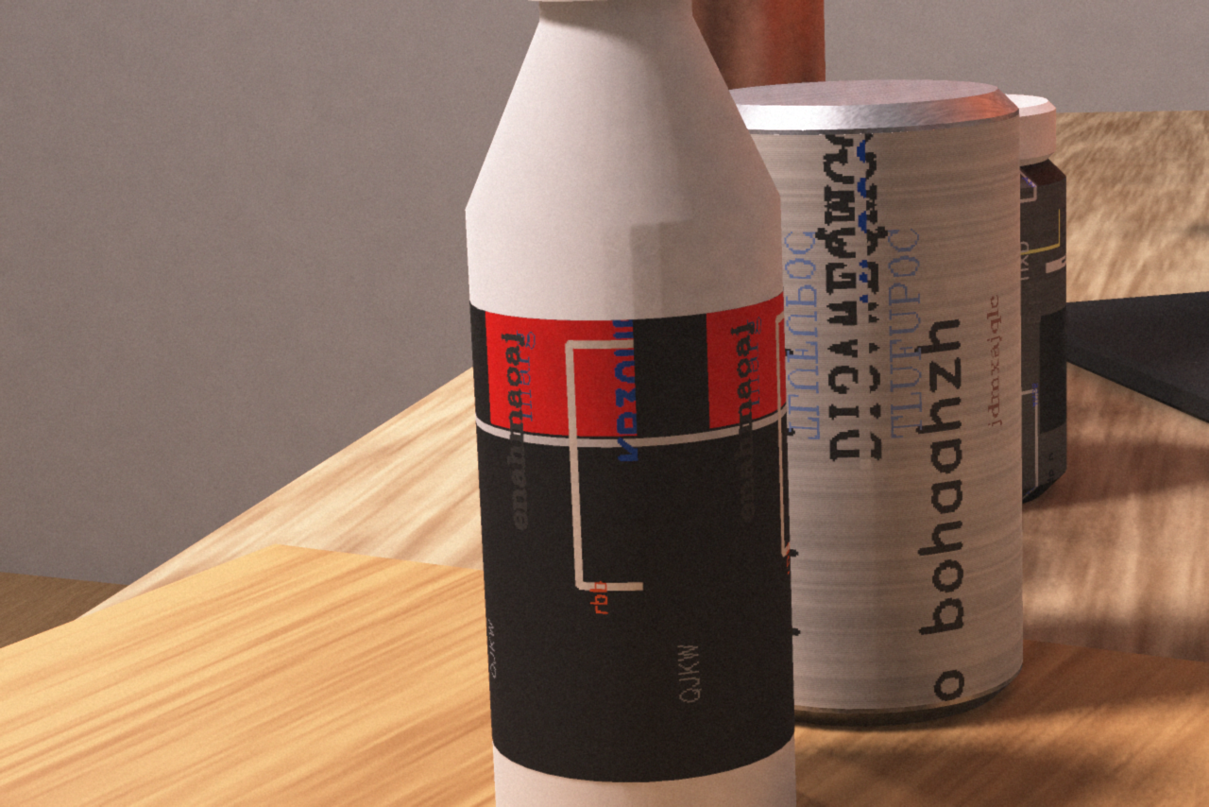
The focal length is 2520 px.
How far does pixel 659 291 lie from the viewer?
1.348 ft

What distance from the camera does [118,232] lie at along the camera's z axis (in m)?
3.73

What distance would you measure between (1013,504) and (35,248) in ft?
11.31

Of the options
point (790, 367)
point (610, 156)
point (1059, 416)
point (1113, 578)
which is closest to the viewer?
point (610, 156)

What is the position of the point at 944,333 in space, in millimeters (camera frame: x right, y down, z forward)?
(65, -13, 479)

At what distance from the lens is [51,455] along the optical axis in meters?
3.88

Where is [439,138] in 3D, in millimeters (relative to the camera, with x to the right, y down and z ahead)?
(-227, -365, 3465)

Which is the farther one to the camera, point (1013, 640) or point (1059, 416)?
point (1059, 416)

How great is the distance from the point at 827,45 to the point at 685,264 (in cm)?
282.8

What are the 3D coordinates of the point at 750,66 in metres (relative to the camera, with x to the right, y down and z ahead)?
(0.042, -0.098, 0.730)

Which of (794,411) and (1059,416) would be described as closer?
(794,411)

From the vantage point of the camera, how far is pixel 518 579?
0.43m

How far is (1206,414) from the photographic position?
2.464ft

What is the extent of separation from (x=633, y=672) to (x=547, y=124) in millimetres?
93

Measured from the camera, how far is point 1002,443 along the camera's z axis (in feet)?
1.62

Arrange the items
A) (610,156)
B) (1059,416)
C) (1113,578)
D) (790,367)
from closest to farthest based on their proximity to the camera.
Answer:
(610,156) < (790,367) < (1113,578) < (1059,416)

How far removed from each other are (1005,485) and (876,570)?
3.3cm

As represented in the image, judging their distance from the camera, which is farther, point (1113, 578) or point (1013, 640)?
point (1113, 578)

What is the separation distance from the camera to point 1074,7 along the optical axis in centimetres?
304.6

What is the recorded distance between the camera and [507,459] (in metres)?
0.43

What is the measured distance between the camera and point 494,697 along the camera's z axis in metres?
0.45

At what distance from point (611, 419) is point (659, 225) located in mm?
33

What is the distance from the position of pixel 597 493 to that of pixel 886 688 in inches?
3.94
